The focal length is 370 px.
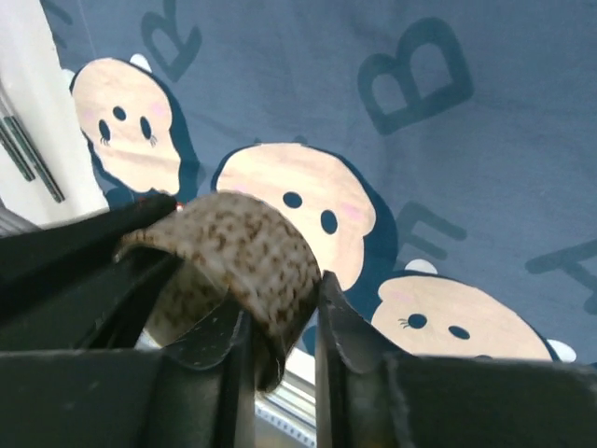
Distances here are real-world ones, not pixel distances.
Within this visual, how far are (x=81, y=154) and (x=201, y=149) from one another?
0.613 ft

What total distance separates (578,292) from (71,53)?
0.426m

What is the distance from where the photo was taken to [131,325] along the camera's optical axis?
0.414 feet

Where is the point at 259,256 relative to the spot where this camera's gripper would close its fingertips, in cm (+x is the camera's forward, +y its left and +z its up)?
(-3.8, 0.8, 1.1)

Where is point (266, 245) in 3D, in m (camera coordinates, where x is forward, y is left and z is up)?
(0.115, 0.010, -0.006)

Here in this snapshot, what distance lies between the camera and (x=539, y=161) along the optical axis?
187 mm

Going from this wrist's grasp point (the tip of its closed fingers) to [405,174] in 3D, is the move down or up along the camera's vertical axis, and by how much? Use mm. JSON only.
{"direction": "up", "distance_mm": 53}

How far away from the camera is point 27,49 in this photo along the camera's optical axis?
0.347 m

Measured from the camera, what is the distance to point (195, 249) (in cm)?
10.4

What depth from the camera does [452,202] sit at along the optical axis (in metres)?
0.221

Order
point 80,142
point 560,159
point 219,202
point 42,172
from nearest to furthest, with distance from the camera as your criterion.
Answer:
point 219,202, point 560,159, point 80,142, point 42,172

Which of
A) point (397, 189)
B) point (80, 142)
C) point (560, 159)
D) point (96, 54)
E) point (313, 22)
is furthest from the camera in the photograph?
point (80, 142)

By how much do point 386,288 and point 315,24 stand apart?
7.50 inches

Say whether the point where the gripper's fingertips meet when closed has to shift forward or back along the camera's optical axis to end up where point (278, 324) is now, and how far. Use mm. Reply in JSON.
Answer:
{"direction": "back", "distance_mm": 42}

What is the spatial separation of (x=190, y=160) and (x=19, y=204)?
0.435 metres

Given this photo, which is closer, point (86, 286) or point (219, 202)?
point (86, 286)

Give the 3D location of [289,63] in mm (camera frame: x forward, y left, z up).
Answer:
(225, 5, 101)

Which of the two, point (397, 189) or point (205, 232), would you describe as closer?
point (205, 232)

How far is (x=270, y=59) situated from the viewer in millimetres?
229

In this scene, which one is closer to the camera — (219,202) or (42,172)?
(219,202)

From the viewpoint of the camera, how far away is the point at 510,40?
16.6cm

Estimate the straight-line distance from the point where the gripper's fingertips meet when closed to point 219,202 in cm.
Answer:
4.5

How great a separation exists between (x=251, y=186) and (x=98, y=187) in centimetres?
22.7

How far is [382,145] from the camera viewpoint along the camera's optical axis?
0.733ft

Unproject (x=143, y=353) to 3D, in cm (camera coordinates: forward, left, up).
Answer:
(3.4, 1.4, -1.2)

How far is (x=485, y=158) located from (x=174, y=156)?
0.247 metres

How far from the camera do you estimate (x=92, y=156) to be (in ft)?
1.269
